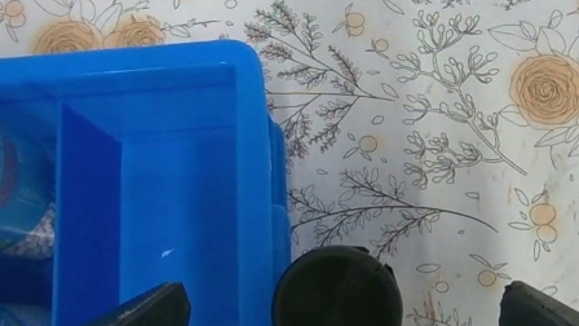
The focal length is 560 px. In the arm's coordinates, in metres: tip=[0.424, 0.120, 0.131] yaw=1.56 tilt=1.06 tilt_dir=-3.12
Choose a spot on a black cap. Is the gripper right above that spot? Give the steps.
Black cap: at (336, 312)
Spot straight below the gripper: (347, 298)
Error right in the picture: about -0.004 m
Error up in the picture: about -0.004 m
Picture right, in the arm's axes = (cos(yaw), sin(yaw)) = (cos(1.56), sin(1.56)) = (0.011, 1.000)
Picture up, in the arm's axes = (-sin(yaw), cos(yaw)) = (-1.000, 0.011)
Move = error right * picture right + error up * picture up = -0.004 * (0.011, 1.000) + (-0.004) * (-1.000, 0.011) = (0.004, -0.004) m
New position = tip + move = (0.424, 0.120) + (0.004, -0.004) = (0.428, 0.116) m
Length of the move = sqrt(0.004^2 + (-0.004)^2) = 0.006 m
Lined up (within 0.02 m)? 0.006 < 0.02, so yes
